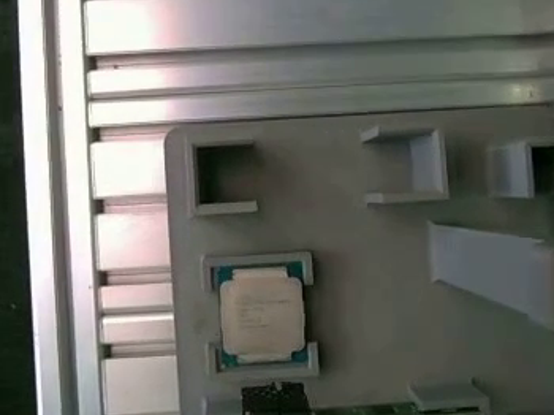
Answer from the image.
> Looking at this photo, what's the depth of the cpu at pixel x=260, y=316? Give it in mm.
330 millimeters
> Now determine: the spot at x=2, y=64 or the spot at x=356, y=341, which is farther from the camera?
The spot at x=2, y=64
> Next, the distance between the spot at x=116, y=38 and the cpu at pixel x=260, y=316. Give it in mm.
171 millimeters
> camera to the spot at x=265, y=236 distance pls
Give it in mm.
345 millimeters
> Give me the depth of the spot at x=179, y=94. Give it in mm.
346 millimeters
